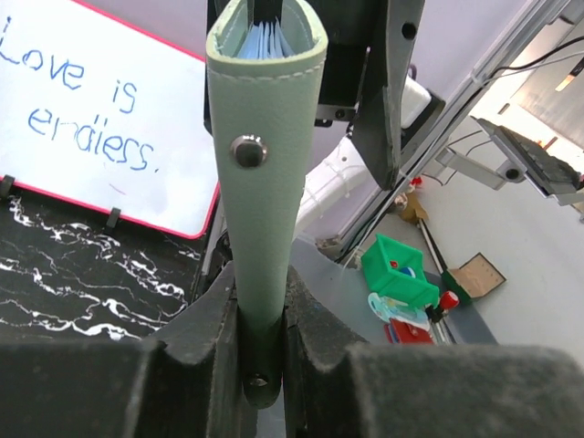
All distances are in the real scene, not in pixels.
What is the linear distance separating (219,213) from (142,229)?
0.150 metres

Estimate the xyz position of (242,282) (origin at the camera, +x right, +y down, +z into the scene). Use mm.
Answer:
(-12, 15, 94)

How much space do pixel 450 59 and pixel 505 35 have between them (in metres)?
0.089

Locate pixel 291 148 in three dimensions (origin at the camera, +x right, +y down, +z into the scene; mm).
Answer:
(0, -12, 70)

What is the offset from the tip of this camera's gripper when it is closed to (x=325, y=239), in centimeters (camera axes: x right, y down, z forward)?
(8.7, 2.9, 77.2)

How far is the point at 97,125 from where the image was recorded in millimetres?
594

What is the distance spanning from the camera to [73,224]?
582 mm

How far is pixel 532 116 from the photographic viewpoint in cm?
340.3

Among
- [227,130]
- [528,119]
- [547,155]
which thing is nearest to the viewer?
[227,130]

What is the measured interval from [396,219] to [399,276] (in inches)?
114.15

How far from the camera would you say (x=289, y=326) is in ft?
0.300

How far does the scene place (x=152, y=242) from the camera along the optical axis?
0.643 metres

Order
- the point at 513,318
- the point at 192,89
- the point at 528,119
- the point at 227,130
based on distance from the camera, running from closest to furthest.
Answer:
the point at 227,130 → the point at 192,89 → the point at 513,318 → the point at 528,119

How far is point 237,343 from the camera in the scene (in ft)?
0.324

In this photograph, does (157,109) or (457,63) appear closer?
(157,109)

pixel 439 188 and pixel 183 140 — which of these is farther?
pixel 439 188

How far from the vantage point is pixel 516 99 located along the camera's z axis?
3.644 meters

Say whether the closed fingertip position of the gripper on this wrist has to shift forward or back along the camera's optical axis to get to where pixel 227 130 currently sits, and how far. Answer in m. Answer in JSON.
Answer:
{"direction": "back", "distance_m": 0.082}

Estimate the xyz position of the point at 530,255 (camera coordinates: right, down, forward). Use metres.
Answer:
(1.530, 0.233, 2.608)

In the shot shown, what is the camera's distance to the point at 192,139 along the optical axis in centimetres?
65.6

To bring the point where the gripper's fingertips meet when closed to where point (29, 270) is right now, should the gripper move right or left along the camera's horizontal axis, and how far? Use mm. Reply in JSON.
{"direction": "left", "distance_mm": 328}

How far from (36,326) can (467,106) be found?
0.760 m

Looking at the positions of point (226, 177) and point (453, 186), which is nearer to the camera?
point (226, 177)

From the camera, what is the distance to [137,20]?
659mm

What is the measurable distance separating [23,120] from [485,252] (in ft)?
9.846

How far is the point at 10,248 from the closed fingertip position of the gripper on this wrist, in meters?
0.500

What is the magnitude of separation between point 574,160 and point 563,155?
0.340ft
